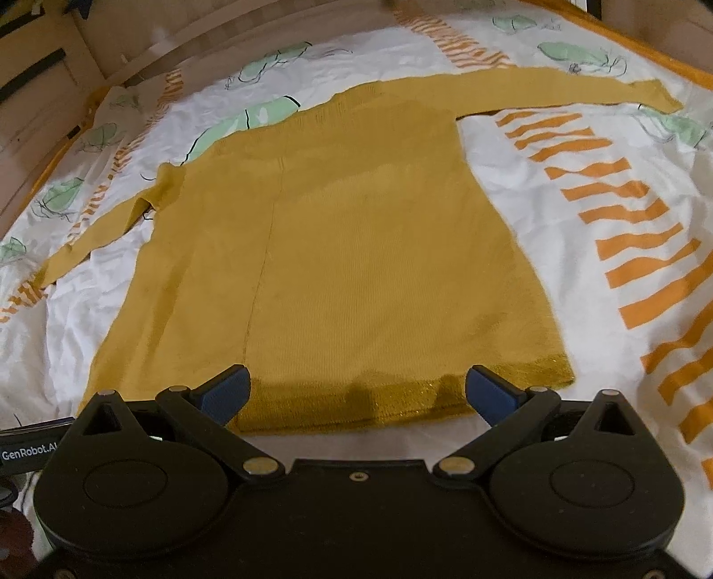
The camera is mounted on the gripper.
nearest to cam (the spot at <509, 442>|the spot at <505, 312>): the spot at <509, 442>
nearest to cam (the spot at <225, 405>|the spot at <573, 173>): the spot at <225, 405>
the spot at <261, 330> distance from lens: 20.9 cm
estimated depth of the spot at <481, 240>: 20.7 cm
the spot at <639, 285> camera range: 15.9 cm
